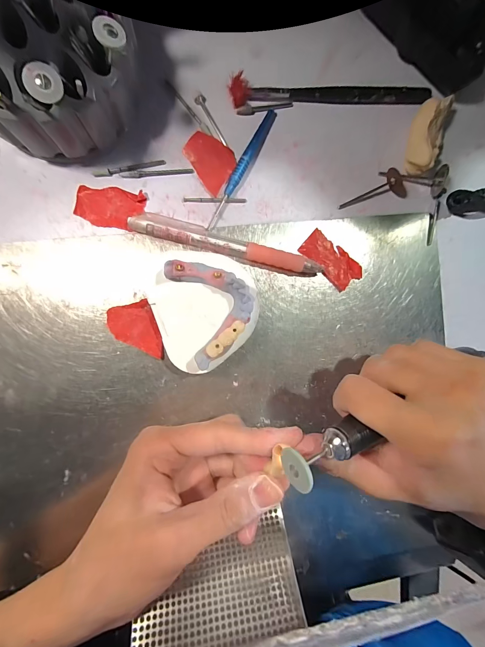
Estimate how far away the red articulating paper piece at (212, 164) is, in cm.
20.0
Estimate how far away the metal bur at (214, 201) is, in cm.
20.0
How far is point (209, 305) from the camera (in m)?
0.170
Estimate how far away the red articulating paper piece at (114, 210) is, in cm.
19.2
